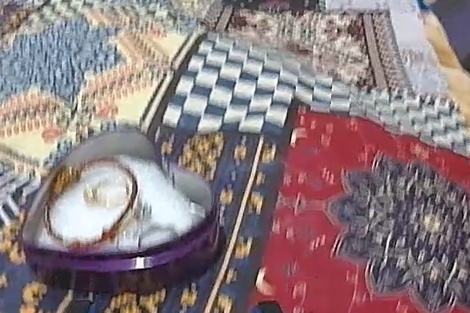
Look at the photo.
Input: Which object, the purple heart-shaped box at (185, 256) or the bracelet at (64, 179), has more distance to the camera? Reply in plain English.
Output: Farther: the bracelet
